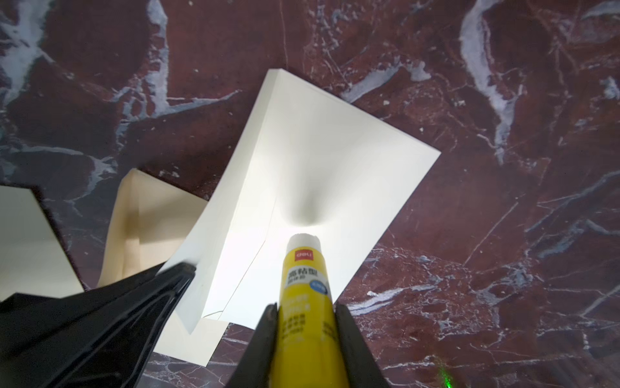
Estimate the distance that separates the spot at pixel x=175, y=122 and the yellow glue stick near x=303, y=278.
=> 12.0 cm
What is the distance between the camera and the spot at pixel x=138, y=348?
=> 12.4 cm
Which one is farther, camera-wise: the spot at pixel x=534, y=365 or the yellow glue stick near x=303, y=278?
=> The spot at pixel x=534, y=365
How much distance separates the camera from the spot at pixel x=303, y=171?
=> 15.0 cm
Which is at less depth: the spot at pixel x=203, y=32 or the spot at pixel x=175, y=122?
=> The spot at pixel x=203, y=32
